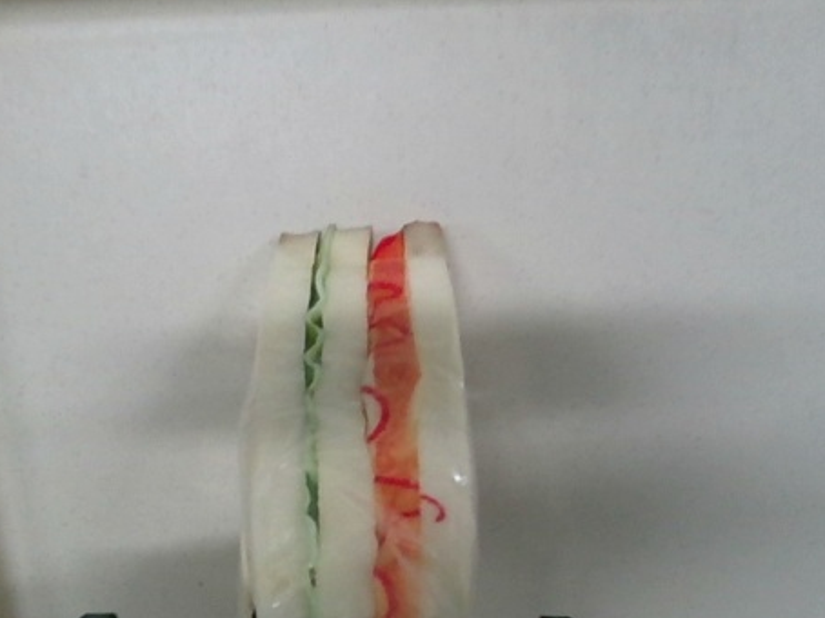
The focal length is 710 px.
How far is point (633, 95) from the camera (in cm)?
19.8
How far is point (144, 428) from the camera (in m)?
0.213
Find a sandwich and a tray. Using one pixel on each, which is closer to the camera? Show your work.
Sandwich: at (355, 502), depth ≈ 13.9 cm
Tray: at (707, 228), depth ≈ 20.8 cm
Depths: 13.9 < 20.8
Closer to the camera: sandwich
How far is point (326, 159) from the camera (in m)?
0.198
